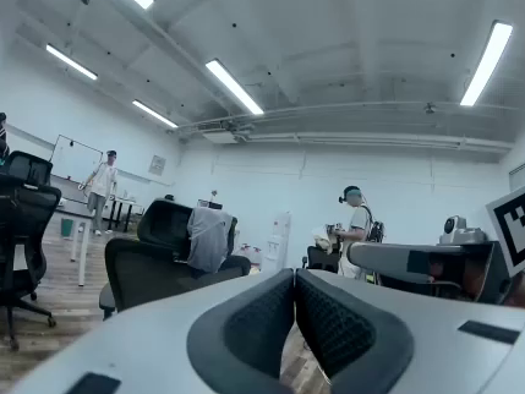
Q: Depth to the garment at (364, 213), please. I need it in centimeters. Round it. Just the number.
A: 223
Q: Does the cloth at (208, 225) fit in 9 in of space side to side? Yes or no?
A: Yes
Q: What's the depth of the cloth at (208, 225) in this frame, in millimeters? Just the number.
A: 476
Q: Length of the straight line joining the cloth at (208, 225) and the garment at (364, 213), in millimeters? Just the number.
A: 2130
